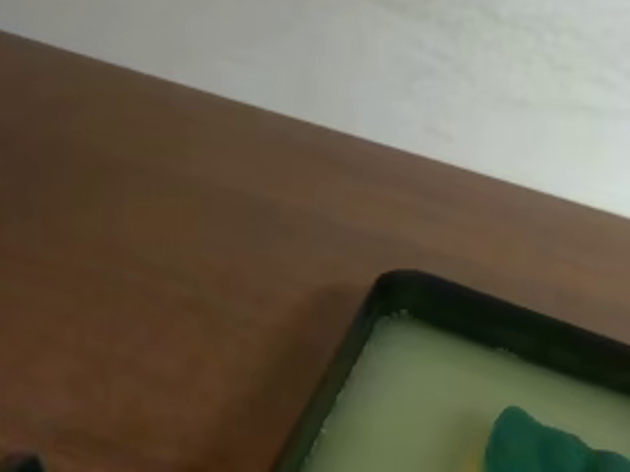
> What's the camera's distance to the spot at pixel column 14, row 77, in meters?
0.625
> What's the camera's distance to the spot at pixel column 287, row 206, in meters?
0.517
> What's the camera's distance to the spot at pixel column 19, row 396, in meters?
0.325
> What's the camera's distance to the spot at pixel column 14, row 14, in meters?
0.704
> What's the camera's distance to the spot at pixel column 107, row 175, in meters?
0.512
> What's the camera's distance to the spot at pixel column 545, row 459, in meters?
0.301
